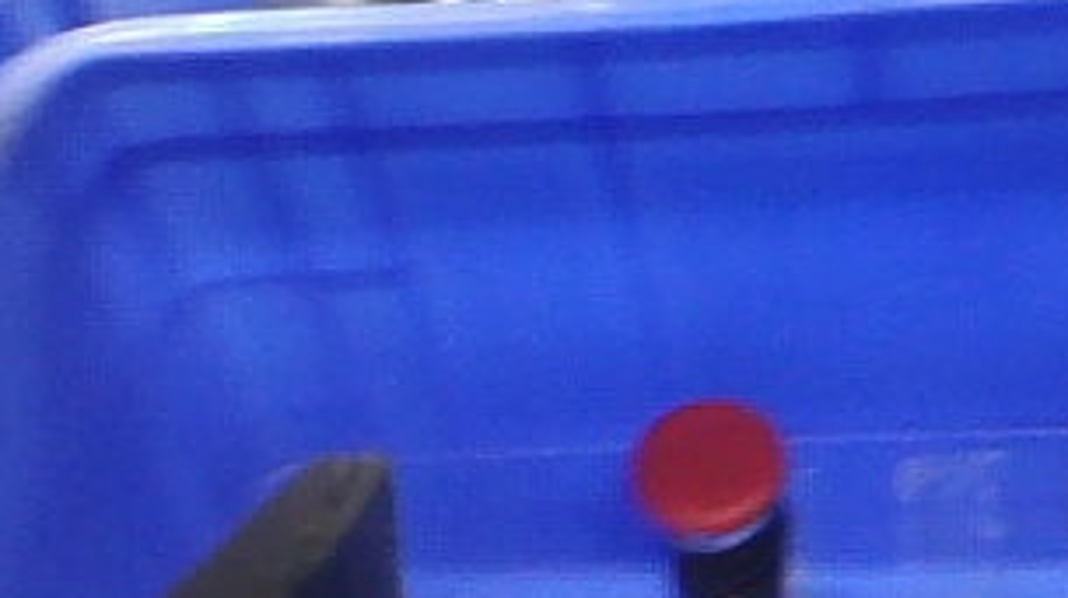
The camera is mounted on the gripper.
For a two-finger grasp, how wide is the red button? 4 cm
